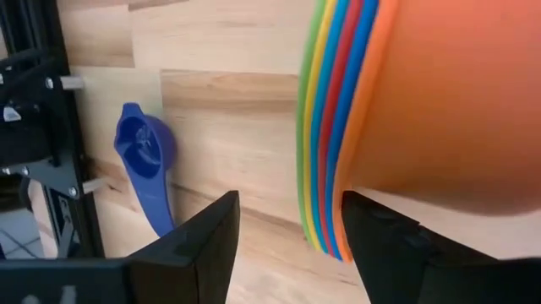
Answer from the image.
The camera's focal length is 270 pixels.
the spot at (417,193) observed depth (cm): 13.7
the spot at (276,70) observed depth (cm): 15.9
the spot at (52,237) observed depth (cm): 40.2
the spot at (456,115) observed depth (cm): 11.5
the spot at (507,139) observed depth (cm): 11.1
